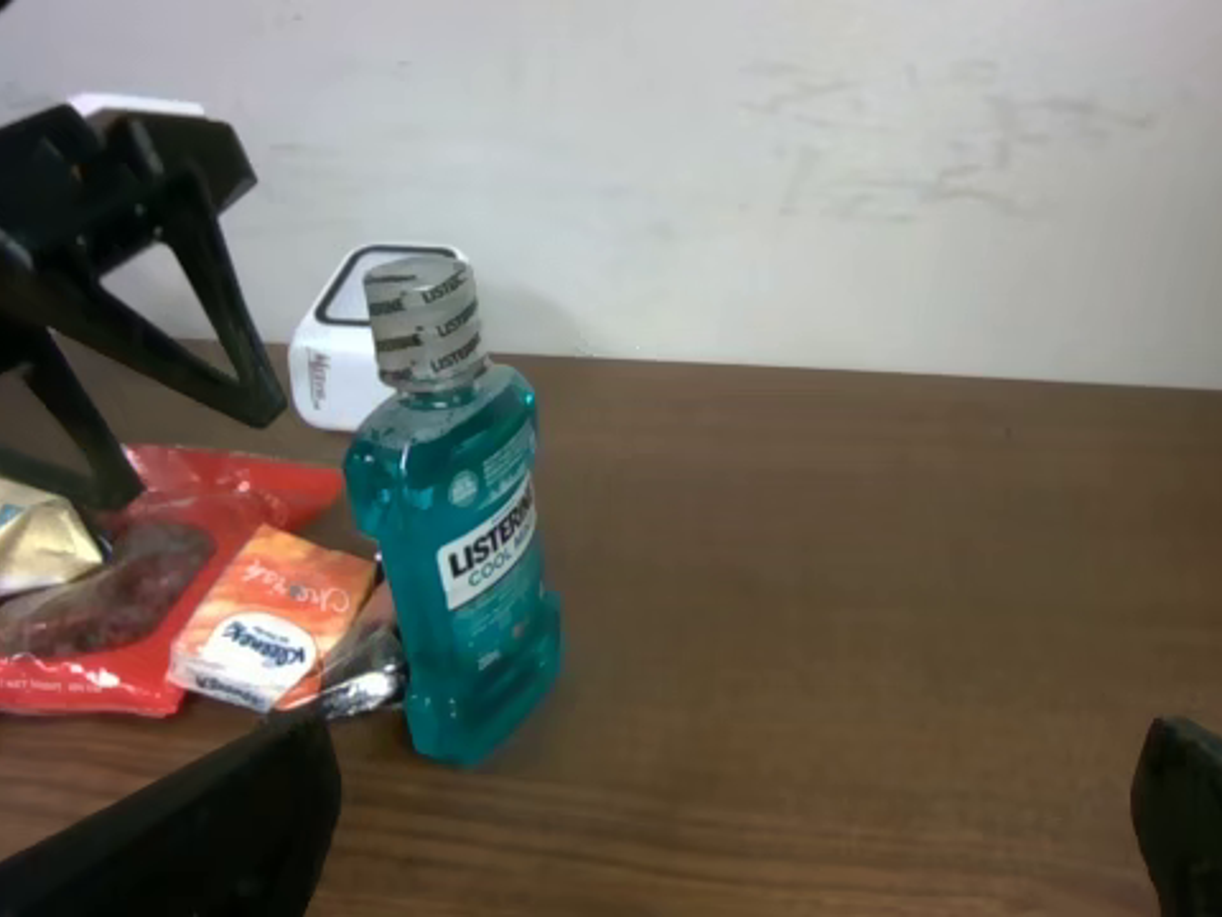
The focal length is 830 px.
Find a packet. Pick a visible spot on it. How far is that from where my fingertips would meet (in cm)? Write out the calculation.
Where the fingertips would meet: at (729, 759), depth ≈ 9.5 cm
Packet: at (260, 638), depth ≈ 30.7 cm
Forward = object depth - fingertip depth = 30.7 - 9.5 = 21.2 cm
Right of the fingertips ≈ -17.5 cm
Down from the fingertips ≈ 3.3 cm
Straight-line distance = √(forward² + right² + down²) = √(21.2² + (-17.5)² + 3.3²) = 27.7 cm
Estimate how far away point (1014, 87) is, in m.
0.532
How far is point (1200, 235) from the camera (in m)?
0.567
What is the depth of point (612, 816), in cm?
28.3
